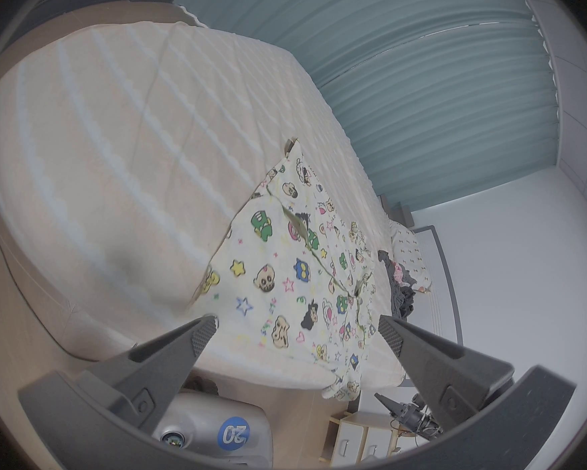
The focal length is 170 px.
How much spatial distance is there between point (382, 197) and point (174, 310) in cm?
209.2

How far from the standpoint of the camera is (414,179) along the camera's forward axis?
1546mm

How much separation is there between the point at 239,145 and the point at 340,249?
0.368m

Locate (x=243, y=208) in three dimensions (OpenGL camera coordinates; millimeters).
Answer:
(-73, 38, -247)

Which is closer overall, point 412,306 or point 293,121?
point 293,121

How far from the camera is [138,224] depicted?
0.459 feet

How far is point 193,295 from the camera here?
0.559 ft

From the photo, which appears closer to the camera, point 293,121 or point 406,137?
point 293,121

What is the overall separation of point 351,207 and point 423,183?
4.938 feet

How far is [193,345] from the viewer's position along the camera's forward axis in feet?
0.222

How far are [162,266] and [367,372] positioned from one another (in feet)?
2.197

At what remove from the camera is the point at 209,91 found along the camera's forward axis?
25.1cm

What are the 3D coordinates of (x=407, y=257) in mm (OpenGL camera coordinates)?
(964, -191, -1293)

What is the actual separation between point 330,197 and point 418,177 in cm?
160.4

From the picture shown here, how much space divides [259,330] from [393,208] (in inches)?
83.75

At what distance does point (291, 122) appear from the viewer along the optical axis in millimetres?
472

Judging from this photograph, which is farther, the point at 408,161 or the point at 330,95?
the point at 408,161

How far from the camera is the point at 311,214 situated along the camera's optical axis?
41.0cm

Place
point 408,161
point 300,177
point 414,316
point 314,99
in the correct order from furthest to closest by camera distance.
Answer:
point 408,161 → point 414,316 → point 314,99 → point 300,177

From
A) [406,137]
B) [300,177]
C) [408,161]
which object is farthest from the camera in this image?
[408,161]

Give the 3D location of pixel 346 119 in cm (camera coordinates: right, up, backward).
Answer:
(45.4, 100.3, -129.0)

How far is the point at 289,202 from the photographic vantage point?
33.3 centimetres

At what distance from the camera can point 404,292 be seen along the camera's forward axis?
3.339ft
